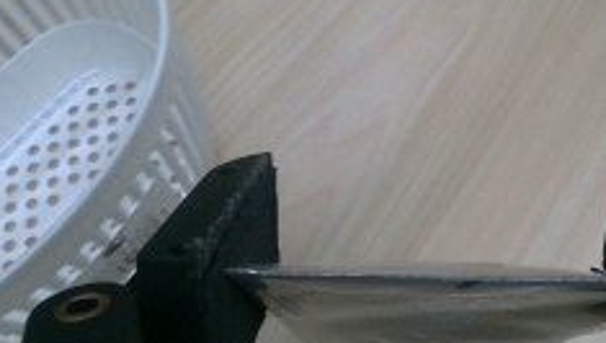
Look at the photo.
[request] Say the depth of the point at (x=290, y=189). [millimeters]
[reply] 257
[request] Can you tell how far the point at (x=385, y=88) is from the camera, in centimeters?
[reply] 27.3
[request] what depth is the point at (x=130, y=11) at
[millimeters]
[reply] 235
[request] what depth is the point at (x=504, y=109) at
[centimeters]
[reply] 26.5
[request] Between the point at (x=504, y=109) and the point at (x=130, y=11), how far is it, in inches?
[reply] 6.8
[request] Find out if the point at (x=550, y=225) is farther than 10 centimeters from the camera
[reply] Yep.
